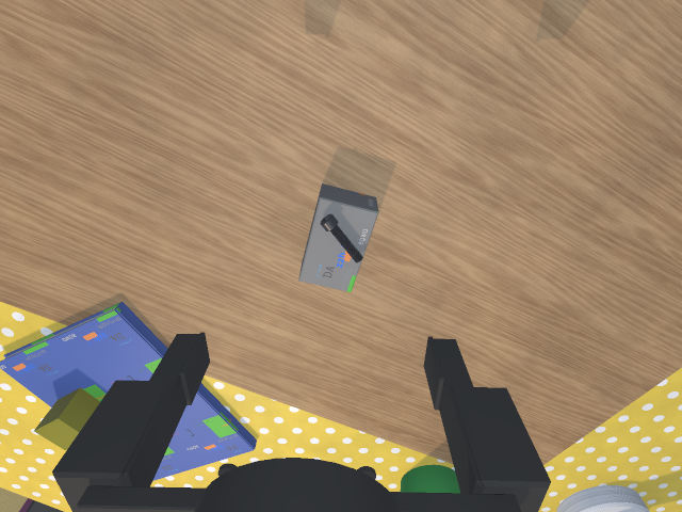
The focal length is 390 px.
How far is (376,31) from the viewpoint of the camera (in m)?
0.205

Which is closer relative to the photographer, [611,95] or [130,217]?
[611,95]

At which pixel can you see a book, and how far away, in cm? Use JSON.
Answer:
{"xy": [128, 357], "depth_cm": 31.5}

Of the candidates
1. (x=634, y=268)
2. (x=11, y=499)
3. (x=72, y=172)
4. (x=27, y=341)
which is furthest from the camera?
(x=11, y=499)

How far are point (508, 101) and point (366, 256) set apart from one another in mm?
129

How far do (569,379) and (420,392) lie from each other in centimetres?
12.8

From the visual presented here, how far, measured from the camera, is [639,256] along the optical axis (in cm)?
27.3

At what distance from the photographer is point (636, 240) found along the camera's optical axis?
0.874 ft

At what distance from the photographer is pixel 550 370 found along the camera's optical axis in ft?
1.087

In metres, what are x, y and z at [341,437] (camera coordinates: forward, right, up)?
(0.383, 0.001, -0.178)

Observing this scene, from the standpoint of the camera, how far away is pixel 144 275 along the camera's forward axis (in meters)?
0.286

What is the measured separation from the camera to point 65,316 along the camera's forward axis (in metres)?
0.307

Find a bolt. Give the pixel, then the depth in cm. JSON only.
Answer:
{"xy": [341, 237], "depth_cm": 23.2}

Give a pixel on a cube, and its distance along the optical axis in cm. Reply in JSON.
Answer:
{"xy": [67, 418], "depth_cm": 31.4}

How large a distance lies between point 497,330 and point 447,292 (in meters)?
0.057

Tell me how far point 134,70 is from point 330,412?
306 millimetres

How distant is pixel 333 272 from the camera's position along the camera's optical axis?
0.832 ft

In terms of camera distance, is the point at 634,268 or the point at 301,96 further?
the point at 634,268

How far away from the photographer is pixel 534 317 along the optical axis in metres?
0.302

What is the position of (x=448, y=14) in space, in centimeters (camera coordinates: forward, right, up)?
(20.0, 5.5, 12.4)
